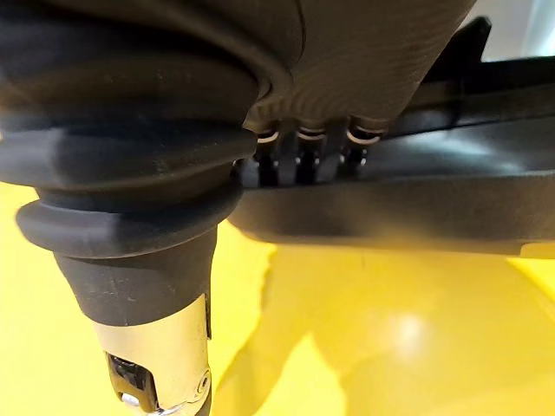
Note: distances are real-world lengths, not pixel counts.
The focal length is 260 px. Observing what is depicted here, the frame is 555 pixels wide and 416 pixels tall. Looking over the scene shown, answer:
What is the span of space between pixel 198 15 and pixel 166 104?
15mm

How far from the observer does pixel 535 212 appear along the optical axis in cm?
11.6

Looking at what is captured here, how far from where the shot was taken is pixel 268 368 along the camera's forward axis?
11.2cm

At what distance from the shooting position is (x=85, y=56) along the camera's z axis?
39mm

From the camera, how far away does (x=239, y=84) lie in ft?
0.19

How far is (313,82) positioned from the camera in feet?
0.26

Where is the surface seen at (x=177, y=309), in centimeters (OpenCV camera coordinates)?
(-2.4, 2.3, 6.7)

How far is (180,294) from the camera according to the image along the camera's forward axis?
66 mm

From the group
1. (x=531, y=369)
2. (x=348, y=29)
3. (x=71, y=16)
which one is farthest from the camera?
(x=531, y=369)

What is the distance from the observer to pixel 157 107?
0.05 metres

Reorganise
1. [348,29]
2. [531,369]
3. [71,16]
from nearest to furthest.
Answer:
[71,16] → [348,29] → [531,369]

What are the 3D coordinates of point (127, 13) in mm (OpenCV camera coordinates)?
(-22, -31, 39)

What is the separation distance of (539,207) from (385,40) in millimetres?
109

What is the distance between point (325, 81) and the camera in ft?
0.26

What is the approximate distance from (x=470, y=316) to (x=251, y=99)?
128mm

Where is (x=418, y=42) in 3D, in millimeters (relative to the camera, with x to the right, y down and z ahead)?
(36, -44, 64)

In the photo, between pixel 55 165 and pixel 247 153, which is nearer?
pixel 55 165

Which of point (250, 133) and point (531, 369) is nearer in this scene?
point (250, 133)

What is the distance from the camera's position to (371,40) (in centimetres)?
6.4

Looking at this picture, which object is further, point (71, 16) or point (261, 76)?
point (261, 76)

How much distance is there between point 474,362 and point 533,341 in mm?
27

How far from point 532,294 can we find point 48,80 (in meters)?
0.18
